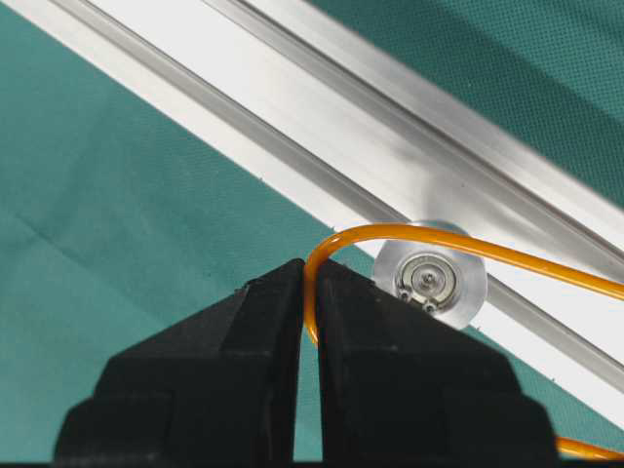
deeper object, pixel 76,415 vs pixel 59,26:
pixel 59,26
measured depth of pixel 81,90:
25.0 cm
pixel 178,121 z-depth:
21.7 cm
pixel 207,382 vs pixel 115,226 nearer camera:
pixel 207,382
